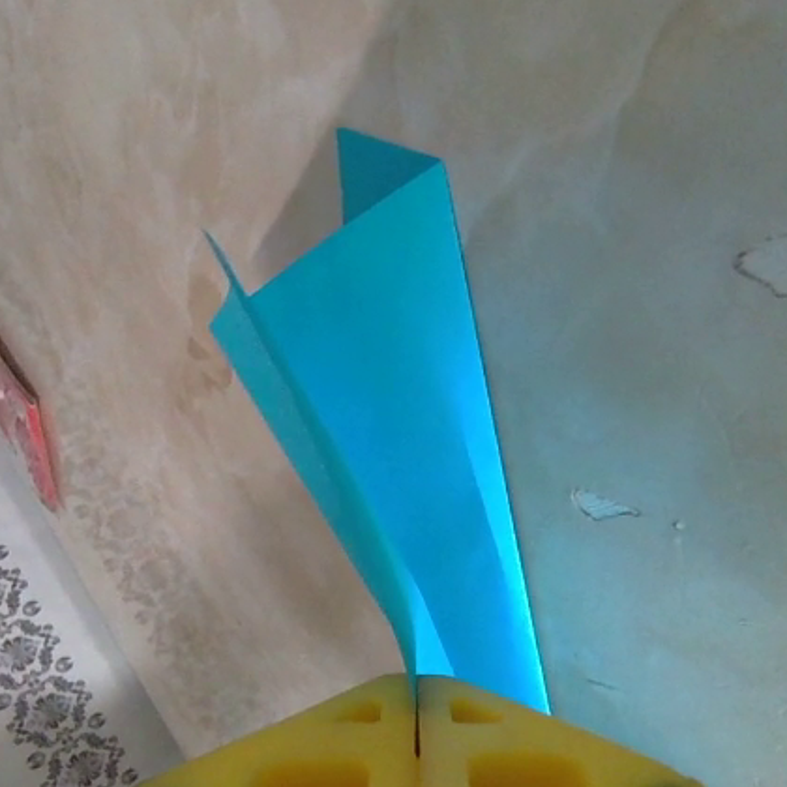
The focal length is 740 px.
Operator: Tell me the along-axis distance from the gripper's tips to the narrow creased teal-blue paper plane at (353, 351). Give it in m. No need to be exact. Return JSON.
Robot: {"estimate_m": 0.06}
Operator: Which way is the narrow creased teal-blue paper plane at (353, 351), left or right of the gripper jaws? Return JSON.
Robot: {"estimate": "left"}
